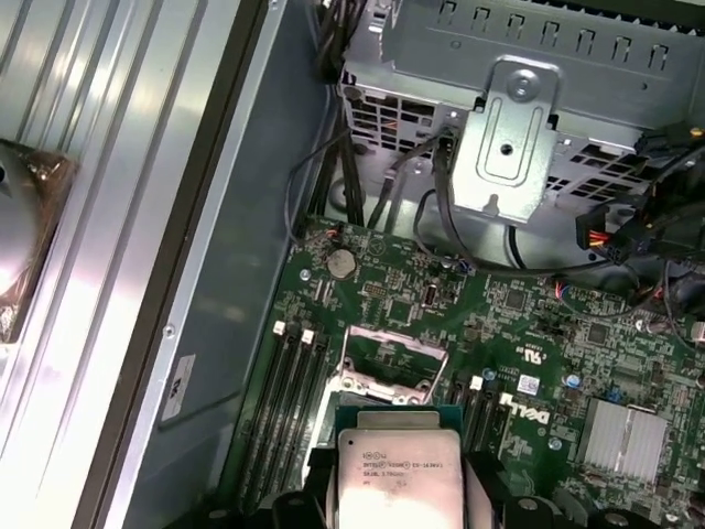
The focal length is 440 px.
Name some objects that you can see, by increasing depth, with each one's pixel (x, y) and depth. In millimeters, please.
- gray round object: [528, 504]; 111 mm
- silver coin cell battery: [405, 478]; 149 mm
- silver heatsink: [628, 442]; 285 mm
- black cable: [672, 323]; 292 mm
- black memory slot: [489, 403]; 296 mm
- green motherboard: [528, 375]; 298 mm
- black memory slot: [277, 439]; 302 mm
- black memory slot: [314, 379]; 304 mm
- black memory slot: [279, 365]; 306 mm
- gray round object: [340, 263]; 309 mm

